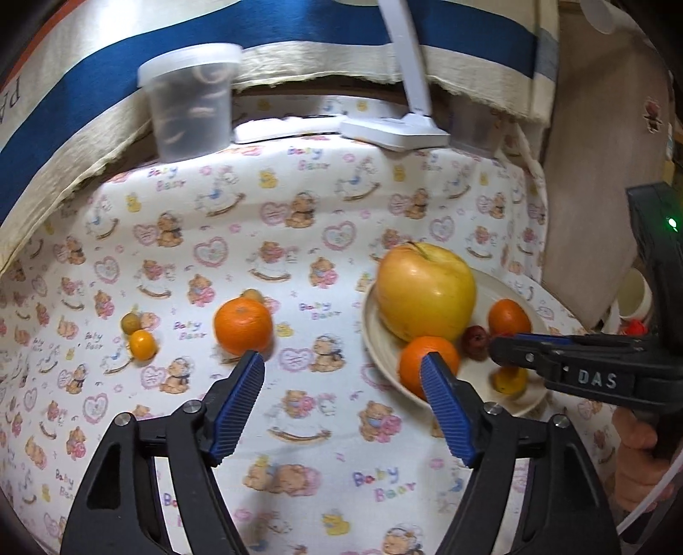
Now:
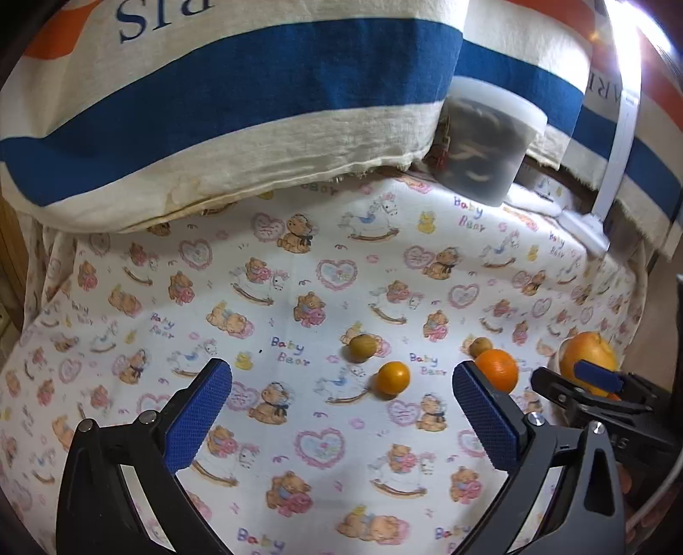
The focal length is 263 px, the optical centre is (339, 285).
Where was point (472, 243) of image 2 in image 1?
[180, 201]
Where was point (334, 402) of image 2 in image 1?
[109, 374]
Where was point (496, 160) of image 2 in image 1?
[185, 114]
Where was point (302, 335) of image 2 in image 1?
[101, 327]
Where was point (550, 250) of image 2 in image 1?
[298, 166]
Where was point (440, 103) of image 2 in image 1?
[115, 106]
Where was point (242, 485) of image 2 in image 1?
[59, 439]
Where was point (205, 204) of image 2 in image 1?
[14, 254]
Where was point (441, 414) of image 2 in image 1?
[187, 377]
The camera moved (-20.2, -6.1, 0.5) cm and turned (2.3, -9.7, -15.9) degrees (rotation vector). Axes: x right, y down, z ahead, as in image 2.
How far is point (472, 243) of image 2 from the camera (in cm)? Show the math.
In image 1: (180, 201)
Lens distortion: too large to triangulate
Depth by eye ≈ 21.3 cm
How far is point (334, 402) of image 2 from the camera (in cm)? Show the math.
In image 1: (109, 374)
Lens distortion: too large to triangulate
Depth by eye ≈ 19.6 cm
